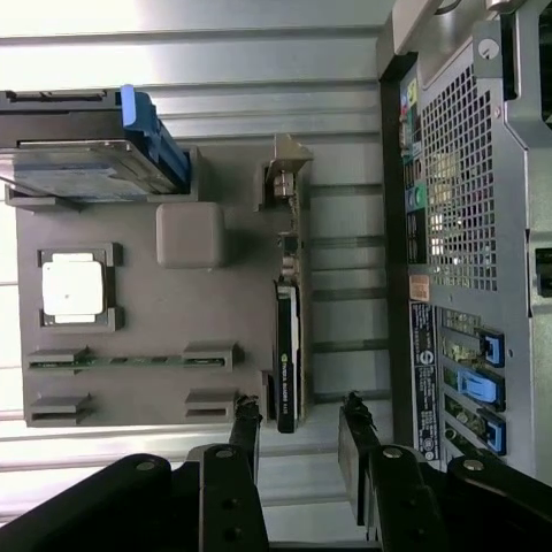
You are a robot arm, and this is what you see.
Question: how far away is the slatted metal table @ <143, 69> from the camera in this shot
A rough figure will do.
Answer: 34 cm.

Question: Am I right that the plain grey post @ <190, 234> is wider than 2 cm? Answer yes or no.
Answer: Yes.

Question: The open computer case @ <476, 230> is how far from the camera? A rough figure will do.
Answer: 22 cm.

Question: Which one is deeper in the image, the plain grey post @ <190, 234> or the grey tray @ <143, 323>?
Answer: The grey tray.

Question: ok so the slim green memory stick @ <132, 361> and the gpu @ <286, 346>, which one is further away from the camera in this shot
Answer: The slim green memory stick.

